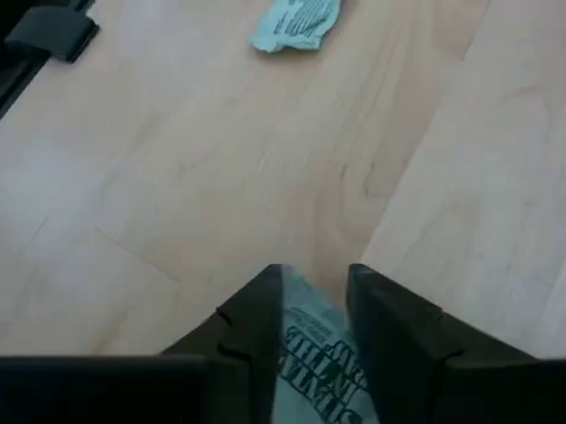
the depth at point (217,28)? Around 4.8 inches.
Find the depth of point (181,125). Around 4.4 inches.
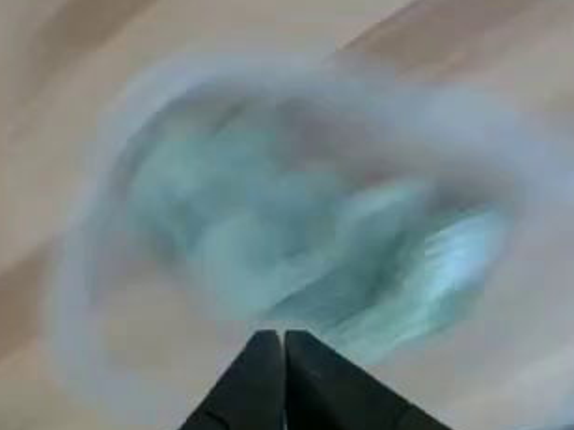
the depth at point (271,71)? Around 6.1 inches.
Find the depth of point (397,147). Around 6.8 inches.
